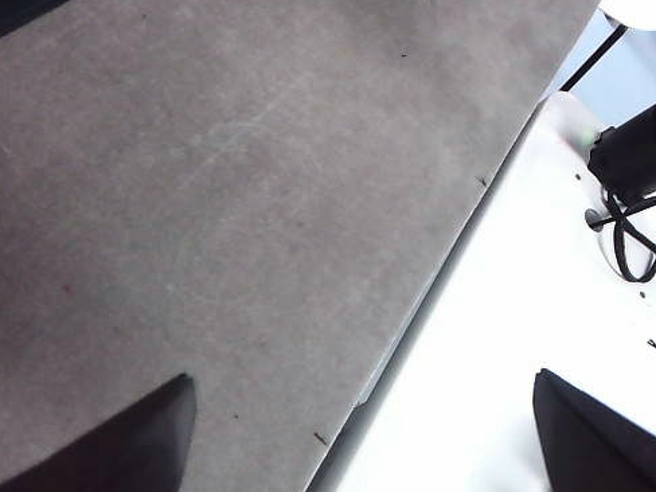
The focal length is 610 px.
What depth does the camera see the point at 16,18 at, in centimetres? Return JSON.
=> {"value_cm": 31.0}
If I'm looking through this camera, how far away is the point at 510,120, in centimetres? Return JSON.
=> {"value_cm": 47.0}
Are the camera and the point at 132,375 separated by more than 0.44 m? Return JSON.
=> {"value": false}
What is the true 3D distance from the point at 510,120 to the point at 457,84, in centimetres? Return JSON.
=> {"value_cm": 5.2}
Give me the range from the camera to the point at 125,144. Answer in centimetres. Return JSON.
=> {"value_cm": 31.7}
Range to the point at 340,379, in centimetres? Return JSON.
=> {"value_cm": 32.8}
